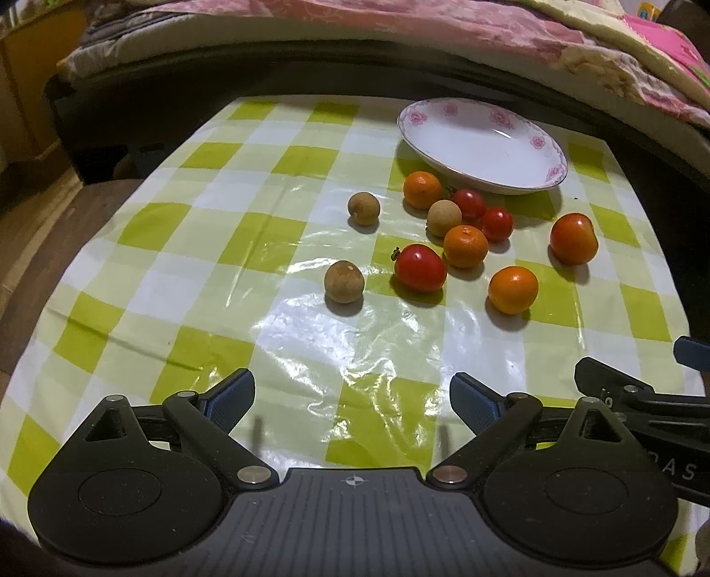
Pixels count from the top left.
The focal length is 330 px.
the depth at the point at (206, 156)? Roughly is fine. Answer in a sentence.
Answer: From the lens, the point at (206, 156) is about 32 cm away.
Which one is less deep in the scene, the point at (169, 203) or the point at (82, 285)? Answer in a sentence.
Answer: From the camera's viewpoint, the closer of the point at (169, 203) and the point at (82, 285) is the point at (82, 285).
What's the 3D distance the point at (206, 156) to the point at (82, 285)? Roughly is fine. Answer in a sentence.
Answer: Going straight from the point at (206, 156) to the point at (82, 285) covers 19 cm.
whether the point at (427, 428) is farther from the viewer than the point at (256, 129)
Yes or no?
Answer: No
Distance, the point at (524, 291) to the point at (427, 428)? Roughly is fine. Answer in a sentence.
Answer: The vector from the point at (524, 291) to the point at (427, 428) has a length of 11 cm.
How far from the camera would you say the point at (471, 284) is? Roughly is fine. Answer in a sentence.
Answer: Judging by eye, the point at (471, 284) is 23 cm from the camera.
